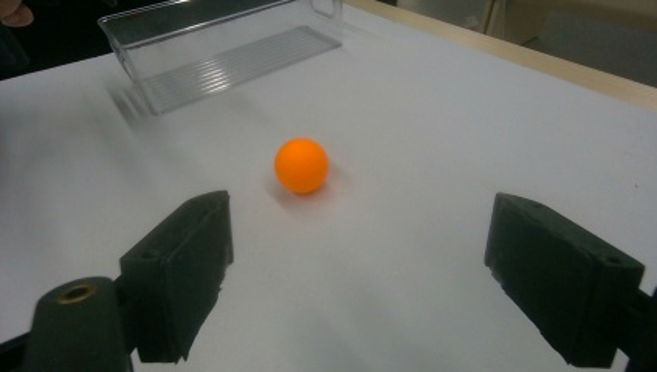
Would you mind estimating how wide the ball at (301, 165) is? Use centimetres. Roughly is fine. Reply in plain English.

Side to side, the width of the ball at (301, 165) is about 4 centimetres.

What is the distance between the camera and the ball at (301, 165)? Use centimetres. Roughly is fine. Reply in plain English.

The depth of the ball at (301, 165) is 24 centimetres.

